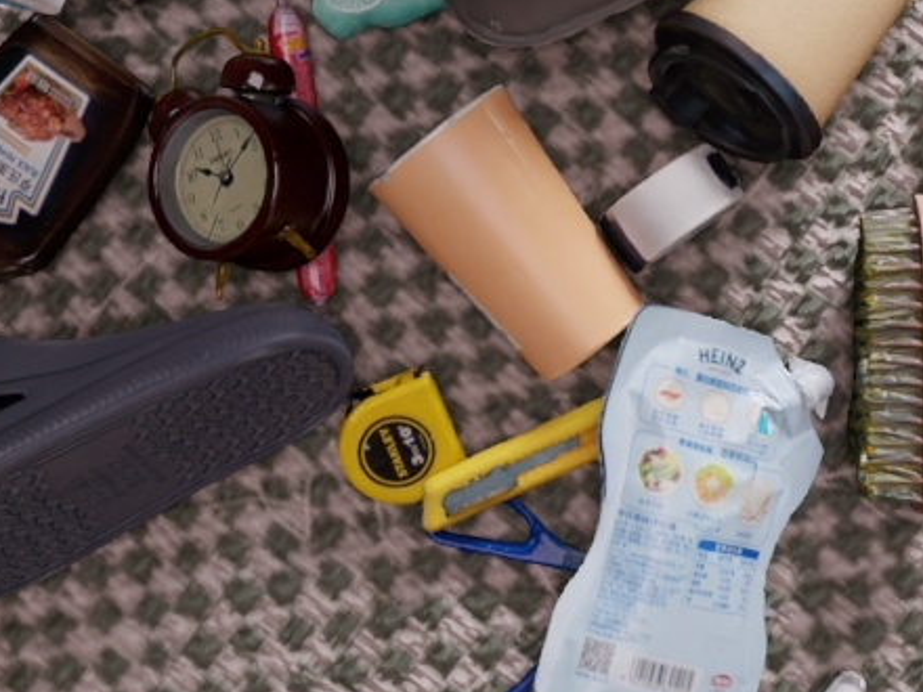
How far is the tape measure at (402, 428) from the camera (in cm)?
89.6
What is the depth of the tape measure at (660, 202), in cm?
88.3
